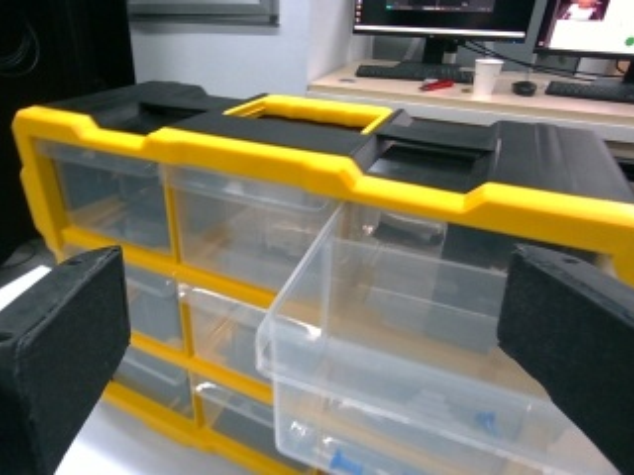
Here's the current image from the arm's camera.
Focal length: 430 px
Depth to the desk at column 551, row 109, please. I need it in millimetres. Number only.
1213
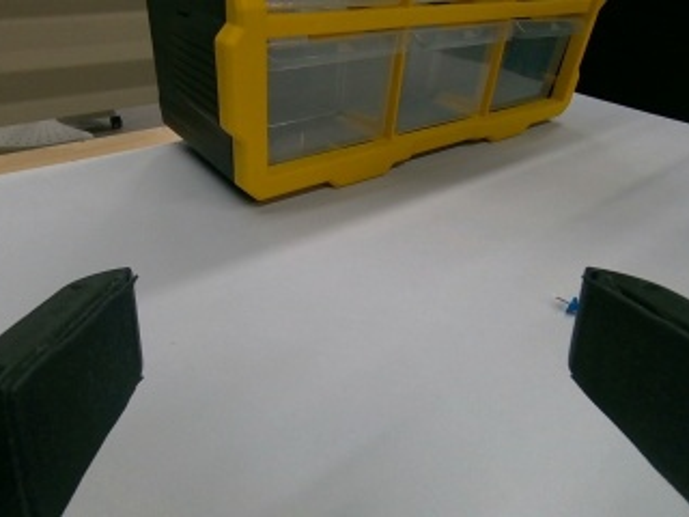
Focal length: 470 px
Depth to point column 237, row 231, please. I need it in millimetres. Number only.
298
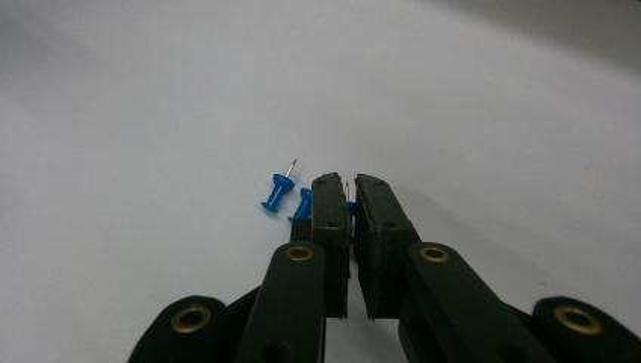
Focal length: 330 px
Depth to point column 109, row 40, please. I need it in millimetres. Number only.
184
